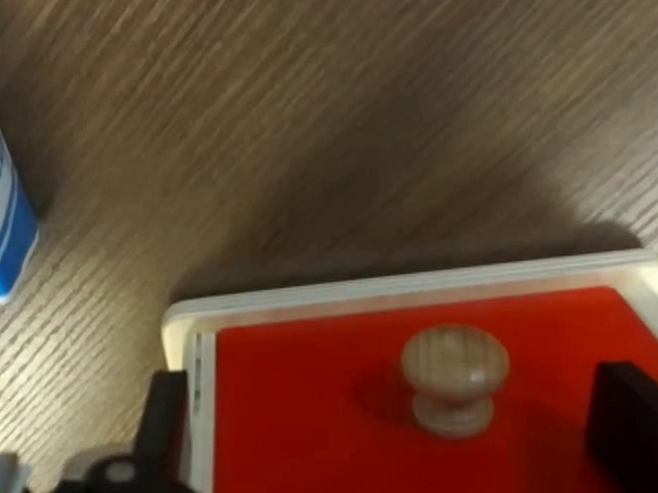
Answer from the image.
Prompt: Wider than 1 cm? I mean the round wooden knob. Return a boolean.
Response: True

